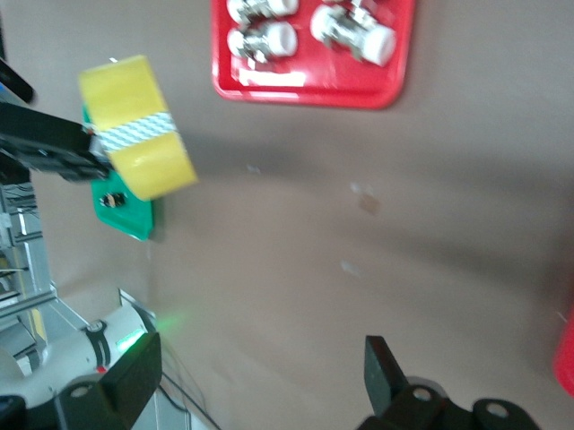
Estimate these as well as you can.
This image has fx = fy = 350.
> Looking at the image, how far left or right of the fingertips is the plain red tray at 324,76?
right: 6.4 cm
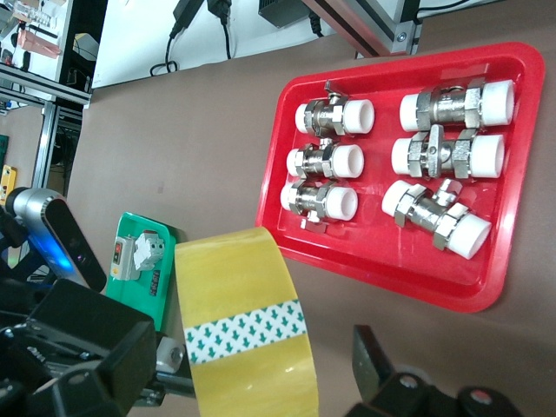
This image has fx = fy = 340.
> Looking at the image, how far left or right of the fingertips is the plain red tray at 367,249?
right: 12.3 cm
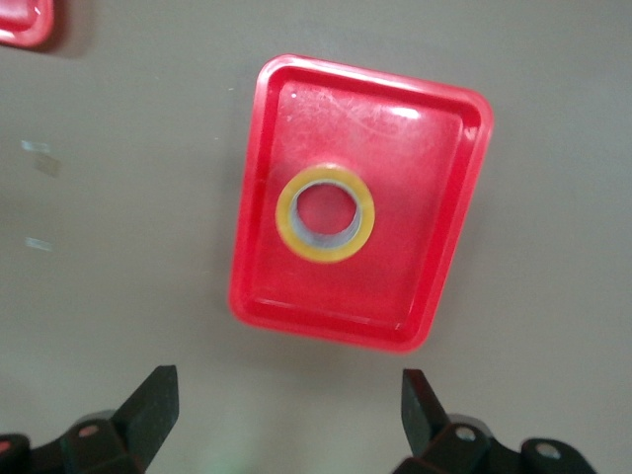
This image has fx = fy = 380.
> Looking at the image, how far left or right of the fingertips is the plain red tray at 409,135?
right: 12.2 cm
